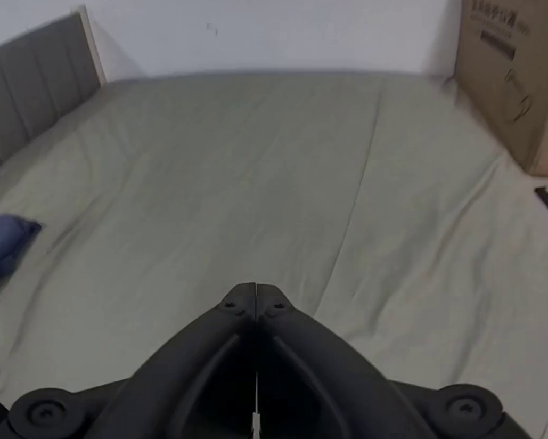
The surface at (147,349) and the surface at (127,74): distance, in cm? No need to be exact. 125 cm
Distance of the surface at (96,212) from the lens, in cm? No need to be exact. 54 cm
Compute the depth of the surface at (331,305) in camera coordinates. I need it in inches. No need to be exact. 15 in
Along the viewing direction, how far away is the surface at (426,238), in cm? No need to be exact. 45 cm
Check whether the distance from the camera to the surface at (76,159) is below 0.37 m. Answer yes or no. No
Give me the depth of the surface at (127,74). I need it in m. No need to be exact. 1.15 m
